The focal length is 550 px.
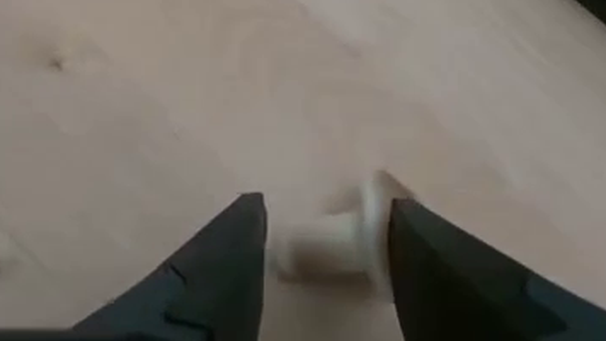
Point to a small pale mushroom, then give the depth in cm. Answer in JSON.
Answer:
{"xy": [327, 244], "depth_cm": 13.4}

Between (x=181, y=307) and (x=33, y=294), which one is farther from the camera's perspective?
(x=33, y=294)

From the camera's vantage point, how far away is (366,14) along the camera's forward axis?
155mm

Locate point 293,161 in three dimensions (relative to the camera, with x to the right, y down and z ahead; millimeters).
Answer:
(-2, -3, 142)

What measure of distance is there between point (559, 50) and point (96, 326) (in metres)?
0.15

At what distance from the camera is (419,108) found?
15.1 cm

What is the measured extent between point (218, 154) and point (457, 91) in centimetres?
6.8

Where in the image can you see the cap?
[377, 213]

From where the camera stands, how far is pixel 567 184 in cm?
15.3

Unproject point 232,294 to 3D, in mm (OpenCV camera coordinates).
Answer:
(-9, 15, 68)

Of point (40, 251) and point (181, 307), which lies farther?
point (40, 251)

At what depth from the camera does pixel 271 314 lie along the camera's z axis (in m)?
0.13

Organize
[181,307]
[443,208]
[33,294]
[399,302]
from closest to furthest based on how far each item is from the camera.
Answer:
[181,307], [399,302], [33,294], [443,208]

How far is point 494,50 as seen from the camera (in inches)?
6.26

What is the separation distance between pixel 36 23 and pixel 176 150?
0.05 metres

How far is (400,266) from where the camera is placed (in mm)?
99

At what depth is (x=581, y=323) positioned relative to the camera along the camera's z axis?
0.210ft

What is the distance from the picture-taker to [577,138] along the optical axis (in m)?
0.16
